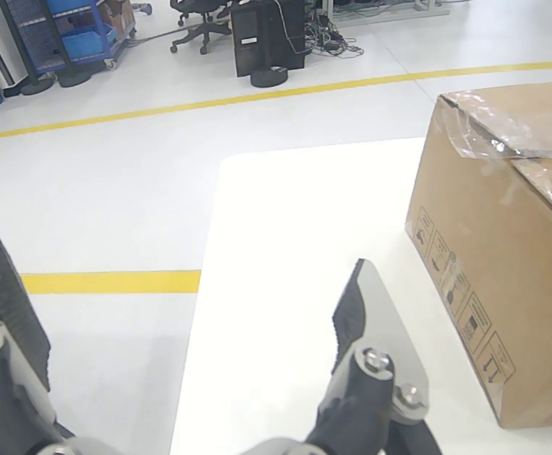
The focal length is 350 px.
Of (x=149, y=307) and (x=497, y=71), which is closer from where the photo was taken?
(x=149, y=307)

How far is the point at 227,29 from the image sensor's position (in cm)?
331.3

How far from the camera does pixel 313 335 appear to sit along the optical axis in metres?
0.356

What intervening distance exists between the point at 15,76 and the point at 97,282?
2826 millimetres

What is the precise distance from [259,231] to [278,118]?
170.1 centimetres

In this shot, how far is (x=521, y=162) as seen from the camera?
264 mm

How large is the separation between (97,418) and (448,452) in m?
0.885

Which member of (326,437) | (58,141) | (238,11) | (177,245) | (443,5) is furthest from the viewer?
(443,5)

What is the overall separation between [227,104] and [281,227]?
77.06 inches

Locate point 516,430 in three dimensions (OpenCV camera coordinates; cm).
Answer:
(18.5, 15.6, 29.3)

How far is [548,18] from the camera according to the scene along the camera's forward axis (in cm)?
288.9

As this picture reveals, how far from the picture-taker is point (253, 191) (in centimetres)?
53.5

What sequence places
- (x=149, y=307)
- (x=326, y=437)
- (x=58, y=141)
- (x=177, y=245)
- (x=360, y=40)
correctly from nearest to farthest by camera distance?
(x=326, y=437)
(x=149, y=307)
(x=177, y=245)
(x=58, y=141)
(x=360, y=40)

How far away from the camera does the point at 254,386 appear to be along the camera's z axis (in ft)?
1.030

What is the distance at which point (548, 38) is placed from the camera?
259.2 cm

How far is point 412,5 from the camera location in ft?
11.032

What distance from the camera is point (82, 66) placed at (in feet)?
9.755

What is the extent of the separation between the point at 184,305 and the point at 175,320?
0.208ft

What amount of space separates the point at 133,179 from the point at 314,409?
63.68 inches

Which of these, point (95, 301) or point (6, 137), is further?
point (6, 137)

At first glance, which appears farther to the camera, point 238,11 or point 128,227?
point 238,11

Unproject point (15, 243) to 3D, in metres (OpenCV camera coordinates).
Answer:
(-1.173, 0.065, 1.348)

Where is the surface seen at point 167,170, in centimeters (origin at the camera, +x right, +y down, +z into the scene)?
(-54.5, -29.8, 171.7)
